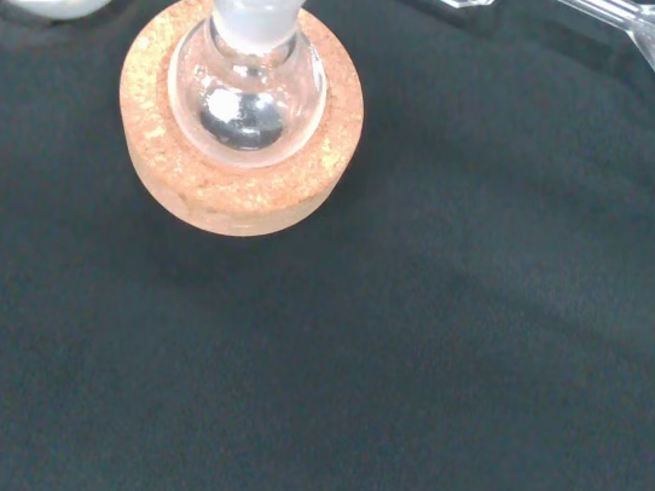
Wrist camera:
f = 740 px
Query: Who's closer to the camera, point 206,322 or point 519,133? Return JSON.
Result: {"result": "point 206,322"}
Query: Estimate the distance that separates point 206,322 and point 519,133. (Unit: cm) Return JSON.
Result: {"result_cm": 14.2}
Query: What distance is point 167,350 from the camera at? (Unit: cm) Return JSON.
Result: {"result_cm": 24.3}
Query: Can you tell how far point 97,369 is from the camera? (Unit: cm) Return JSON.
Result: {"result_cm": 23.7}
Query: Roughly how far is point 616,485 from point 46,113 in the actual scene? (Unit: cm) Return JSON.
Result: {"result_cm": 23.7}
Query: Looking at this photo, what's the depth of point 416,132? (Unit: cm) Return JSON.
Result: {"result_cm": 28.2}
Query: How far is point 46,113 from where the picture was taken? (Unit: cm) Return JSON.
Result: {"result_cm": 25.4}
